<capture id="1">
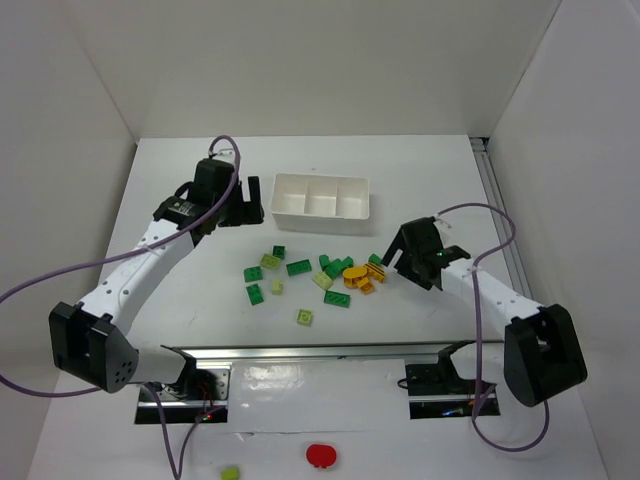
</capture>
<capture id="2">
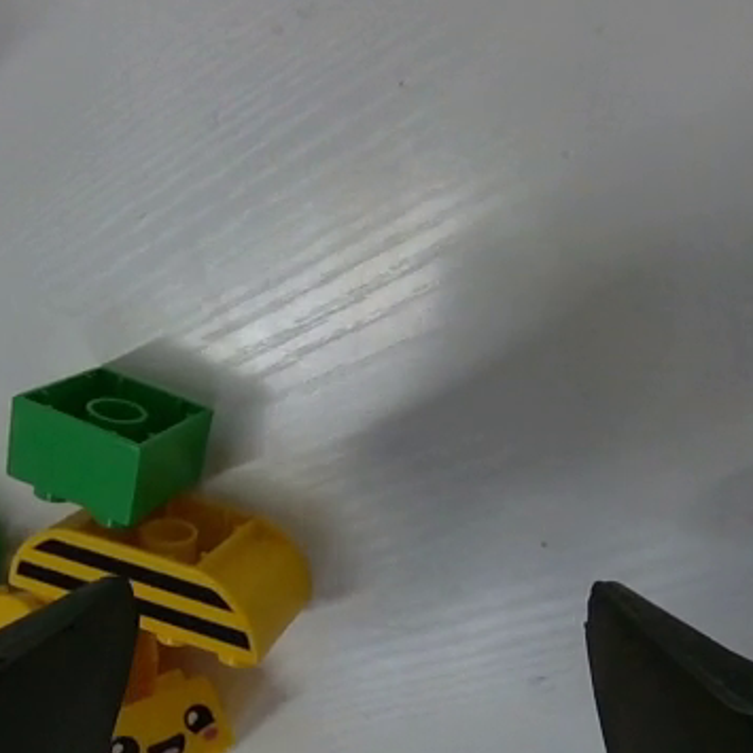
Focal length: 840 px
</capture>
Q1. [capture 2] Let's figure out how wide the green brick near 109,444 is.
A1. Best guess: 42 millimetres.

